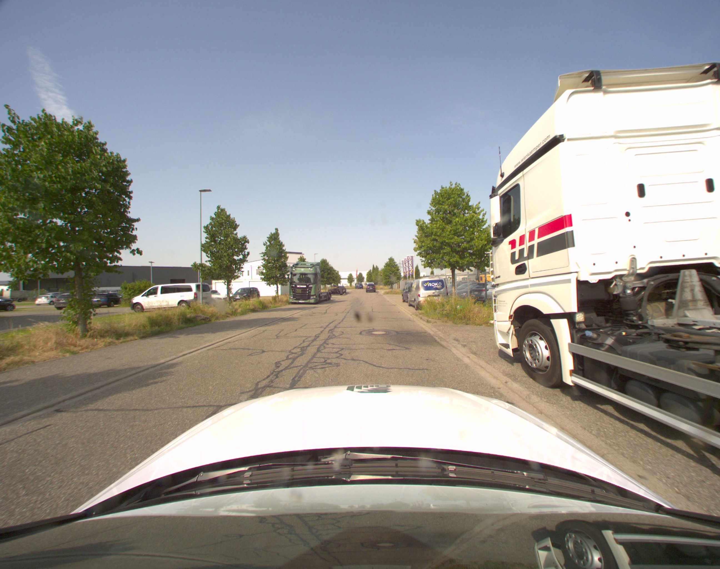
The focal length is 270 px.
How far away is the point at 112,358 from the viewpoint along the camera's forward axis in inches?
239

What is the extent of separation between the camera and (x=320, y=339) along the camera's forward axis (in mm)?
7517

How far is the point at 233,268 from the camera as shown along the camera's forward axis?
49.6 feet

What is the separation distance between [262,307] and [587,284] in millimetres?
18630

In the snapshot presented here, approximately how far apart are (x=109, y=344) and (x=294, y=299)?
16.2 metres

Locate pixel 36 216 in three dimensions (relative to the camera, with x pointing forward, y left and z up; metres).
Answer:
(7.42, 9.04, 1.80)

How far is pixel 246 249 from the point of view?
51.9 ft

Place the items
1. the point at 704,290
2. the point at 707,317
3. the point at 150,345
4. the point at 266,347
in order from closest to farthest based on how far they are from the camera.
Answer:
1. the point at 707,317
2. the point at 704,290
3. the point at 266,347
4. the point at 150,345

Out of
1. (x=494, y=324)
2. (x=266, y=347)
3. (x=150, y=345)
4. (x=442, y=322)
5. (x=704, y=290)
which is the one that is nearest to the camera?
(x=704, y=290)

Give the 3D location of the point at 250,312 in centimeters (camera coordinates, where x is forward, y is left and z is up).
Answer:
(1617, 688, -176)

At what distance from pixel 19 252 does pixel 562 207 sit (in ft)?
38.7

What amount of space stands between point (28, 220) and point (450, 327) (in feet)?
36.8

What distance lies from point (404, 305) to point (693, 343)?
55.9 feet

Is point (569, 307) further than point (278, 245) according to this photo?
No

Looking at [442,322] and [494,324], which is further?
[442,322]

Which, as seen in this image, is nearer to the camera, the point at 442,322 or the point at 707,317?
the point at 707,317

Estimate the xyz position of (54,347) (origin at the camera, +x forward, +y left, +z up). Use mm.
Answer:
(6645, 7652, -1564)

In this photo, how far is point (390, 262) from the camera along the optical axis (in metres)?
42.7

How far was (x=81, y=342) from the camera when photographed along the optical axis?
23.6 ft

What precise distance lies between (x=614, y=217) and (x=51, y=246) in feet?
40.2

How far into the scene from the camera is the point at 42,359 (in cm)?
589

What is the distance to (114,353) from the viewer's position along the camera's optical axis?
6.53 meters

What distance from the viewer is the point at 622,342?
2.78m
